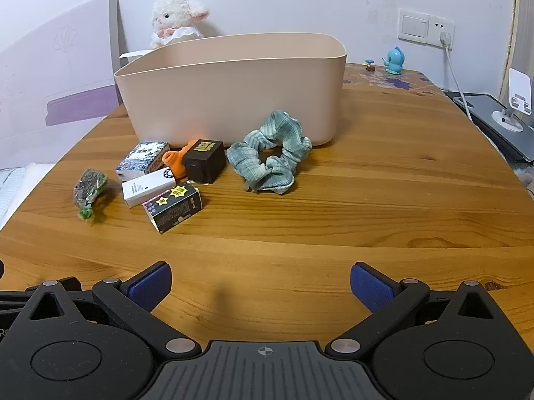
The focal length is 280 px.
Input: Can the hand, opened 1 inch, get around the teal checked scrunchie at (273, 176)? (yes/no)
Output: no
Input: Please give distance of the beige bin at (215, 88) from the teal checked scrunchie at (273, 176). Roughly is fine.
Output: 12 centimetres
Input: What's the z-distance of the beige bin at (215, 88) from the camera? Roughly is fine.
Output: 29 centimetres
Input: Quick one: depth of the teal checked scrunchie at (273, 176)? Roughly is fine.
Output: 28 centimetres
